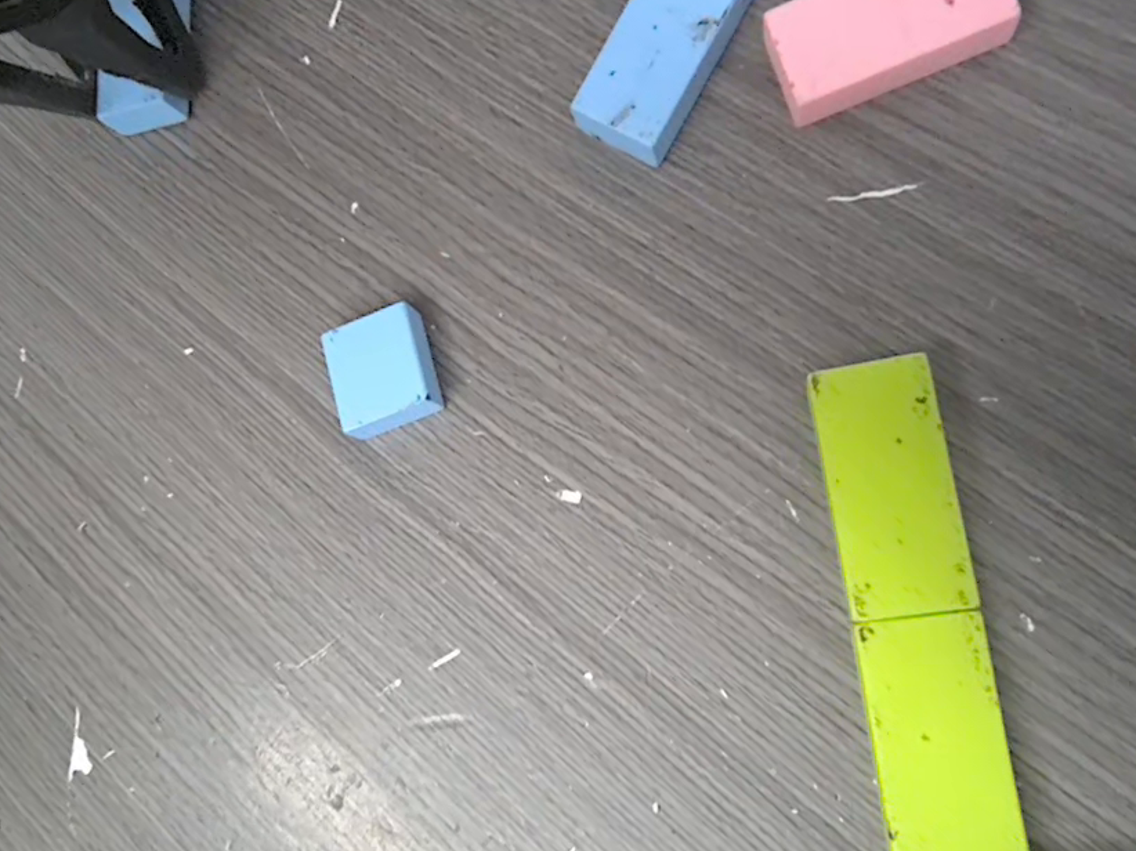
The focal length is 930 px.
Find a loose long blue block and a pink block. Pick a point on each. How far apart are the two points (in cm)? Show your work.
Loose long blue block: at (665, 40), depth ≈ 26.8 cm
Pink block: at (890, 20), depth ≈ 25.0 cm
Gap across the image ≈ 5.8 cm
Depth gap = 26.8 − 25.0 = 1.8 cm
Total distance = √(gap across the image² + depth gap²) = √(5.8² + 1.8²) = 6.1 cm
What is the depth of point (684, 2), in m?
0.268
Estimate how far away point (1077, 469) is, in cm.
23.4
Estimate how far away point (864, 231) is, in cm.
25.9
